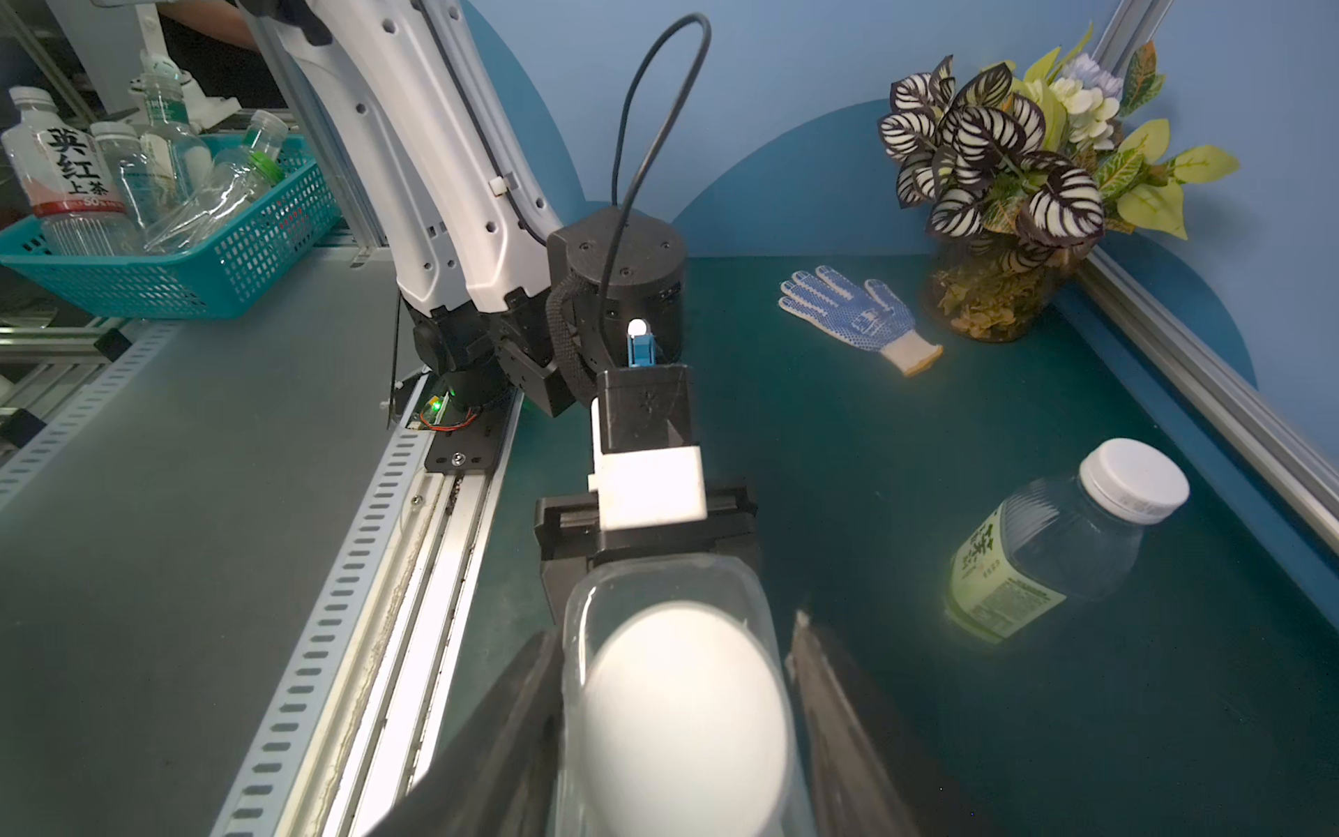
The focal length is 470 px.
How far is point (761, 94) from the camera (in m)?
0.609
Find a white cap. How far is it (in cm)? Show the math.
Location: (1135, 478)
Endpoints: (1107, 510), (1160, 452)
Span in pixels = √((1160 - 1107)² + (510 - 452)²) = 79 px
True span ≈ 4.4 cm
Distance from the camera = focal length × true span / span in pixels = 470 × 4.4 / 79 = 26.2 cm
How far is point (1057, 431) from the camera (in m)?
0.526
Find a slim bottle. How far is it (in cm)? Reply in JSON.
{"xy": [1050, 551], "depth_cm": 28.4}
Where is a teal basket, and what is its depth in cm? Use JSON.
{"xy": [180, 269], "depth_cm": 57.0}
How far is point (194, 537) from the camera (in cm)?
43.6
